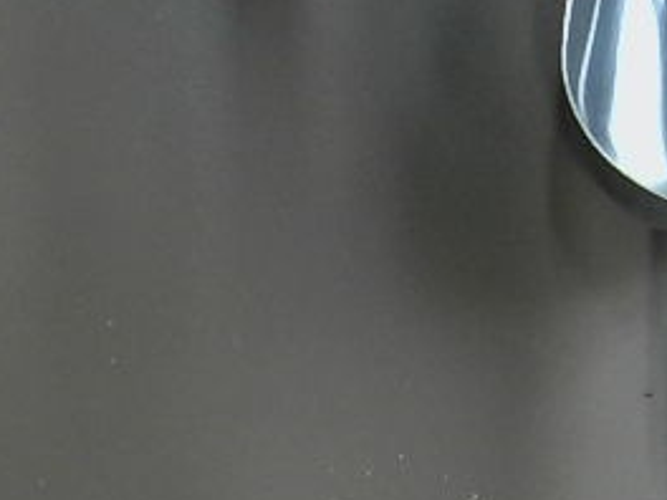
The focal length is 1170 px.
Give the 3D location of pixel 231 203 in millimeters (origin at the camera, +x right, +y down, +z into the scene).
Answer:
(-33, -15, 375)

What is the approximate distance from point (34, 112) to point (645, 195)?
192 millimetres

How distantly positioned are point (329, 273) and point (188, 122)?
0.067m

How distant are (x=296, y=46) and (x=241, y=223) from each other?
0.061 metres

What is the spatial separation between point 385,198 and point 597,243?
0.225 ft

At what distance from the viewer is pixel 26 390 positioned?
0.363 meters

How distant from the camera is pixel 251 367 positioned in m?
0.365

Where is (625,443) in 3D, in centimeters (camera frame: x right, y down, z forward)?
(9.1, 6.0, 36.3)

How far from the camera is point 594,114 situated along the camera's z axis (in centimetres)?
34.0

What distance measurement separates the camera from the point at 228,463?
360 millimetres

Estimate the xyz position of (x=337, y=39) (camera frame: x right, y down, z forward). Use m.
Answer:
(0.001, -0.068, 0.385)

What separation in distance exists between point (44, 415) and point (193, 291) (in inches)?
2.39

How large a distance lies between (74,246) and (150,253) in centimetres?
2.4

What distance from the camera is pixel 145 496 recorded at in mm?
358

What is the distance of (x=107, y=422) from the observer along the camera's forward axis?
0.361 meters

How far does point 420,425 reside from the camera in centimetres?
36.3

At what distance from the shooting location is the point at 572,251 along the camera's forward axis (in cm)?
37.3

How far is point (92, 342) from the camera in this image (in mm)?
366
